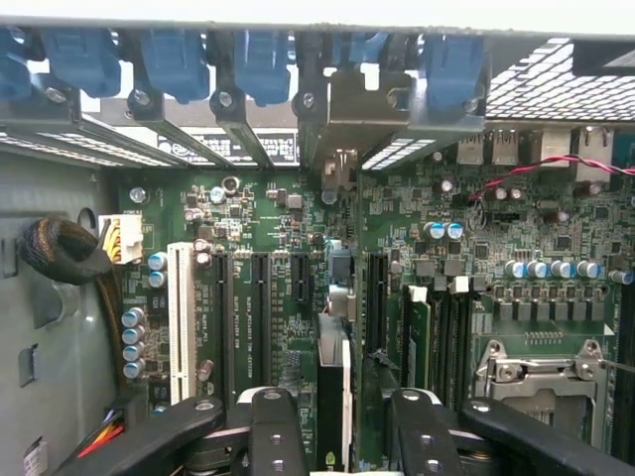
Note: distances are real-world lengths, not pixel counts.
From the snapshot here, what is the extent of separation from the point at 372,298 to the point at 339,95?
133 millimetres

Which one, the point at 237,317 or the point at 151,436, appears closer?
the point at 151,436

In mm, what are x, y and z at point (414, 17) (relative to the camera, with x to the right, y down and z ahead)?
(14, -33, 56)

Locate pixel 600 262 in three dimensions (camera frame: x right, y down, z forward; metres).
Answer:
(0.158, 0.011, 0.215)

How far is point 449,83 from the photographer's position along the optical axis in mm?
87

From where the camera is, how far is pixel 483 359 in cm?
21.5

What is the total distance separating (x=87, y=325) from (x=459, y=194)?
200 millimetres

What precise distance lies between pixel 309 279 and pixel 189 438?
12.7 centimetres

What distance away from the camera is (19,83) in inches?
3.47

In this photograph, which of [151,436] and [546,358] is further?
[546,358]

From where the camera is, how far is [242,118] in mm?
98

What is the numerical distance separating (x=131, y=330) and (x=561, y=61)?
0.693ft

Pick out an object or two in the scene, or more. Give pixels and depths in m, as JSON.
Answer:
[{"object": "gpu", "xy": [334, 382], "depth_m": 0.137}, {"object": "green motherboard", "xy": [268, 229], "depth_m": 0.207}]

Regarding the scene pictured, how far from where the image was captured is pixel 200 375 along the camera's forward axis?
0.201 meters

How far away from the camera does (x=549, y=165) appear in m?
0.181

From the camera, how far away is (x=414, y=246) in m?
0.210

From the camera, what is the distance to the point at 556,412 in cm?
21.8

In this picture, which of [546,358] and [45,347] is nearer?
[45,347]
